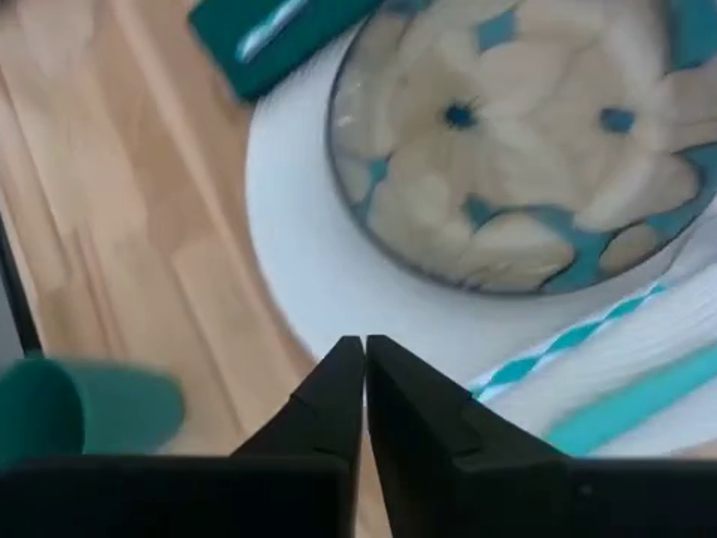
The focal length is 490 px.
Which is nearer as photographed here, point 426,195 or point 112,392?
point 112,392

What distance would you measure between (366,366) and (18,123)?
48.3cm

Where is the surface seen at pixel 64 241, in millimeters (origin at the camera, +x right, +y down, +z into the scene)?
(-246, -23, 383)

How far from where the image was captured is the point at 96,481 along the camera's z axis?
3.2cm

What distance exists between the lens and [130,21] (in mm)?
400

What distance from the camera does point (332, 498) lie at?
34 millimetres

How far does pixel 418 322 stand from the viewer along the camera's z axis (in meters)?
0.29

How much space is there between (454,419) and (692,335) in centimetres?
24.6

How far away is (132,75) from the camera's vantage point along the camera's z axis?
0.39 meters

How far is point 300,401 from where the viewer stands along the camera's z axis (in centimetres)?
7.1

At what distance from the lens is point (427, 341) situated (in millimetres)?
292

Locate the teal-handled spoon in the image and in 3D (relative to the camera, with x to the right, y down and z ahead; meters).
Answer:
(649, 392), at (0.144, 0.061, 0.252)

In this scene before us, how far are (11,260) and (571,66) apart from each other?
0.45m

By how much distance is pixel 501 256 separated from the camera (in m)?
0.28

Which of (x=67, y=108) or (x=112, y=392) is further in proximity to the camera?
(x=67, y=108)

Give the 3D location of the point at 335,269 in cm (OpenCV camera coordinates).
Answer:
(-1.6, 0.1, 31.5)

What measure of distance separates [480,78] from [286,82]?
0.444ft
